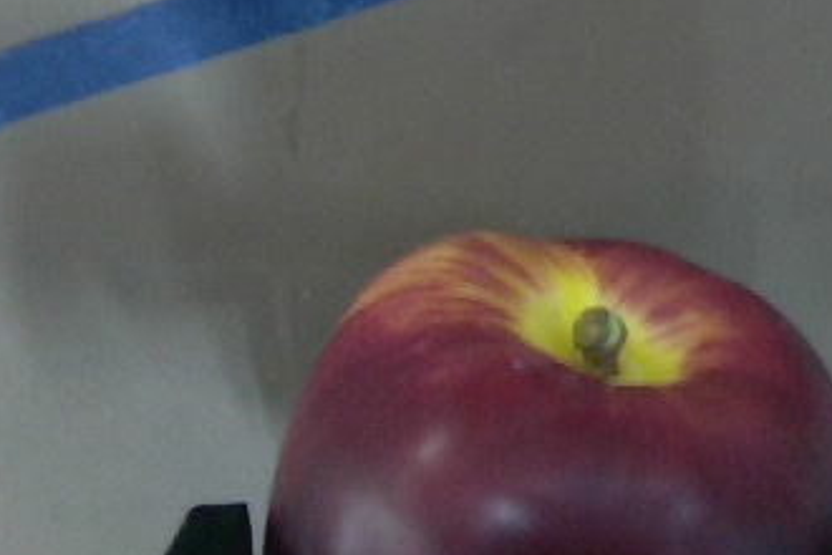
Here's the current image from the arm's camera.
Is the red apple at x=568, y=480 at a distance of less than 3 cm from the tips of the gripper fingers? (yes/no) No.
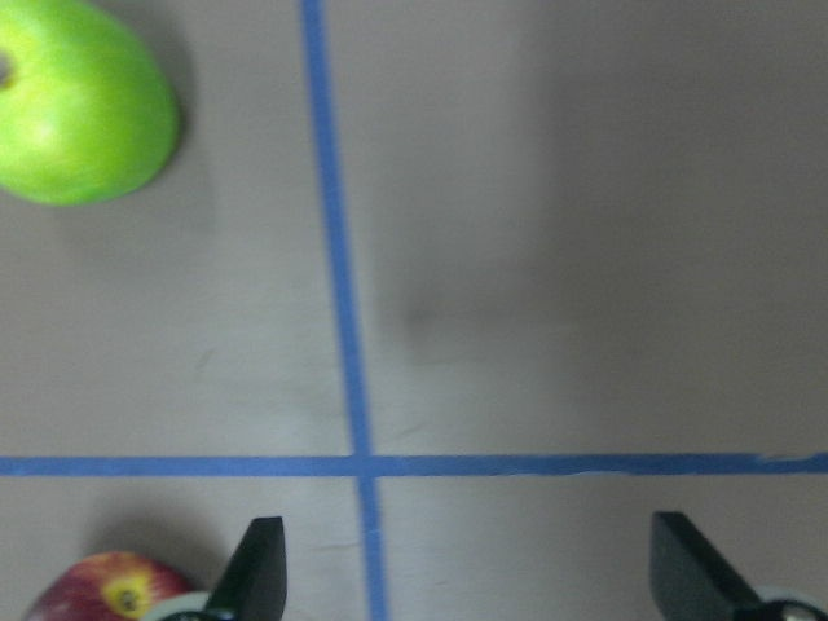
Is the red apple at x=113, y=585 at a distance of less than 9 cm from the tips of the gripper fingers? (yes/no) No.
